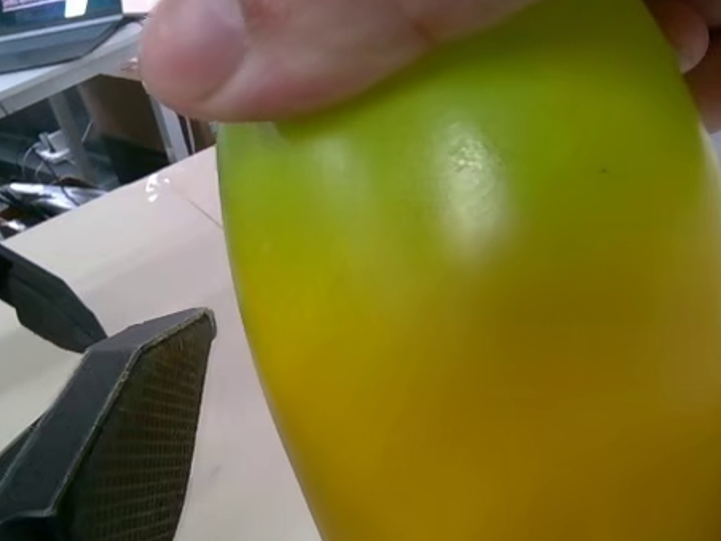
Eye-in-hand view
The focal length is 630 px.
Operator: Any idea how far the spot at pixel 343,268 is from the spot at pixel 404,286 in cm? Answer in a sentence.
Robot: In the real scene, the spot at pixel 343,268 and the spot at pixel 404,286 are separated by 0.7 centimeters, point to point.
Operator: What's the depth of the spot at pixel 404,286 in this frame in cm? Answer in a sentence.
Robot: In camera coordinates, the spot at pixel 404,286 has a depth of 6.3 centimeters.
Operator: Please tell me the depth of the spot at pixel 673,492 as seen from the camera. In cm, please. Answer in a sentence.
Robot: The camera sees the spot at pixel 673,492 at a depth of 6.8 centimeters.
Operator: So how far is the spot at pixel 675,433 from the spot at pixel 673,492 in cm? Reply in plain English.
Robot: Straight-line distance, the spot at pixel 675,433 to the spot at pixel 673,492: 0.9 centimeters.
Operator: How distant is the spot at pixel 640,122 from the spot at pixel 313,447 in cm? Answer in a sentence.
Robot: Taking depth into account, the spot at pixel 313,447 and the spot at pixel 640,122 are 5.0 centimeters apart.
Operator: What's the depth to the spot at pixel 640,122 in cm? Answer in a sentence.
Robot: The camera is separated from the spot at pixel 640,122 by 6.4 centimeters.
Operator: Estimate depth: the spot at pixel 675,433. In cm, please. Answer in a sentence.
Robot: The z-distance from the camera to the spot at pixel 675,433 is 6.4 centimeters.
